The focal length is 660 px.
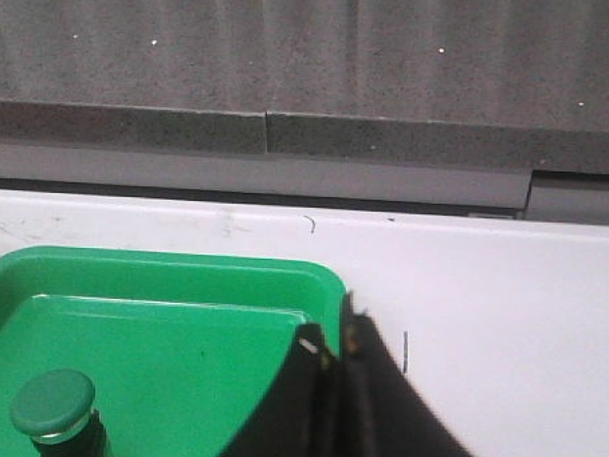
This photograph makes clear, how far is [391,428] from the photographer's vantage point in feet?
0.261

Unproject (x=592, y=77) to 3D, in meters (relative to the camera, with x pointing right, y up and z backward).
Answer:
(0.266, 0.140, -0.599)

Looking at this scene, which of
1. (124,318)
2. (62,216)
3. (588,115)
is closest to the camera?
(124,318)

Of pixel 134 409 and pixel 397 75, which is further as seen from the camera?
pixel 397 75

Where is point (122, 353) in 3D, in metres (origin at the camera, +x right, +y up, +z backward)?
(-0.121, -0.083, -0.452)

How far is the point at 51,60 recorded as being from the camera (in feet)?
2.101

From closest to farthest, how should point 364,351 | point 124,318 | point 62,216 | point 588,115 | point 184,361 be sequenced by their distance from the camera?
point 364,351 → point 184,361 → point 124,318 → point 588,115 → point 62,216

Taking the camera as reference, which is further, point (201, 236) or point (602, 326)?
point (201, 236)

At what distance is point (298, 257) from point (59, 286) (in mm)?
181

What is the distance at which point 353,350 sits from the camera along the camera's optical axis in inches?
3.93

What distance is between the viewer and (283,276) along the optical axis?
0.476 metres

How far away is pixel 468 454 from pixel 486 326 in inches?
16.34

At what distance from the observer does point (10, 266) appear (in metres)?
0.489

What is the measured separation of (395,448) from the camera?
75 millimetres

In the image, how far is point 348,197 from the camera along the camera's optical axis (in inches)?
23.53

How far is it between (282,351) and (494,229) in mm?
226

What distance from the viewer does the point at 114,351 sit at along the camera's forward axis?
17.83 inches

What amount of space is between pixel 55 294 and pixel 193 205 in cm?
14.9

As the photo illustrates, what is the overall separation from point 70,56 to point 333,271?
34.5 cm

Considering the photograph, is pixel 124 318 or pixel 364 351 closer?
pixel 364 351

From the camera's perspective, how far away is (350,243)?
21.76 inches

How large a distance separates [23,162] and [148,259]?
0.210m

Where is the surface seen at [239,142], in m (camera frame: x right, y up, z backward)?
(-0.055, 0.073, -0.560)
